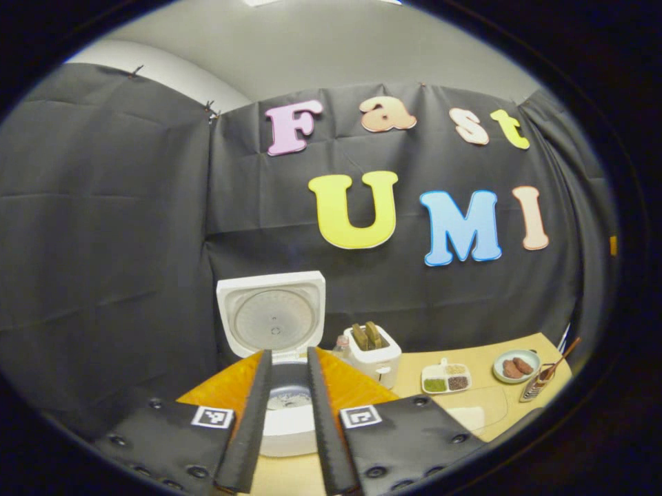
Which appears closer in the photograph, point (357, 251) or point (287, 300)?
point (287, 300)

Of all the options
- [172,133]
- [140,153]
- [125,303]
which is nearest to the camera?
[125,303]

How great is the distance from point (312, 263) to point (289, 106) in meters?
0.934

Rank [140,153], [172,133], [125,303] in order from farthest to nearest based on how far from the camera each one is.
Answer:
[172,133], [140,153], [125,303]

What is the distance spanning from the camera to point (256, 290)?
1.509 ft

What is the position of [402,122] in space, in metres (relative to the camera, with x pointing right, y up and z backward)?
(0.356, 0.634, -0.816)

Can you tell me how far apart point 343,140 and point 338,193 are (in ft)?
0.979

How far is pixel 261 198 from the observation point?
91.5 centimetres

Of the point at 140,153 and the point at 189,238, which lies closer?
the point at 140,153

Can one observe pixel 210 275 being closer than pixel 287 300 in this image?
No

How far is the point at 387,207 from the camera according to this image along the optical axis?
0.824 metres

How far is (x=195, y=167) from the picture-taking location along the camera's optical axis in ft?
2.933

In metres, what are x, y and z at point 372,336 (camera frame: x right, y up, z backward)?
(0.131, -0.289, -0.589)

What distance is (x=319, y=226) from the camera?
0.864m

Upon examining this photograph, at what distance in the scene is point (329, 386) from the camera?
86 mm

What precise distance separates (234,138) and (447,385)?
153.5cm

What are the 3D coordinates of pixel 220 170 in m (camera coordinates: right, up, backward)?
(-0.555, 0.466, -0.971)

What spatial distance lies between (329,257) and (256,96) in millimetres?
3004

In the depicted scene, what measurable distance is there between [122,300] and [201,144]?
98.8 centimetres

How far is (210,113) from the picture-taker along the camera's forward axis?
1007mm

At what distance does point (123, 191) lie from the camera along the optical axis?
1.649 feet

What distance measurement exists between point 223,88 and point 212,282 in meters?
2.671

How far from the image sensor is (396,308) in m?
0.824
